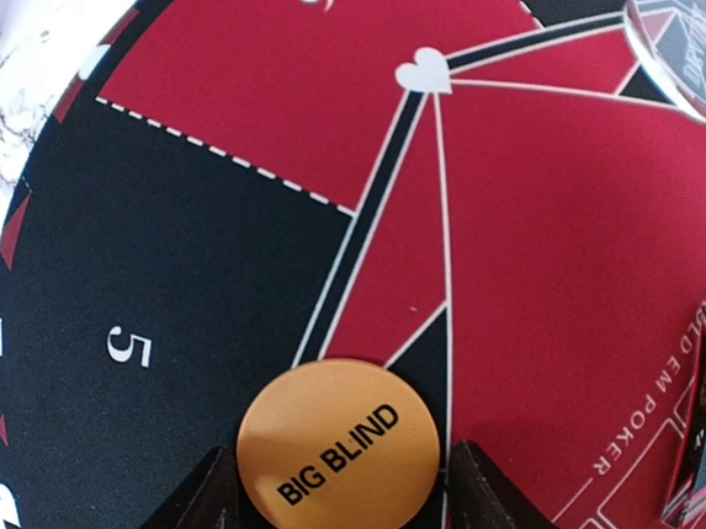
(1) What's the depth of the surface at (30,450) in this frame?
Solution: 9.5 cm
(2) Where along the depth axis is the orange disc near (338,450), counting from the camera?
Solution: 9.3 cm
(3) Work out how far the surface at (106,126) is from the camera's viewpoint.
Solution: 10.7 cm
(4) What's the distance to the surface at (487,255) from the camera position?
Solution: 10.3 cm
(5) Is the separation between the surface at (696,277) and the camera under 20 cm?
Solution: yes
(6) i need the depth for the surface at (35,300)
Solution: 10.0 cm
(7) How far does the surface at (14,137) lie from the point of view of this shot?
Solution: 11.0 cm
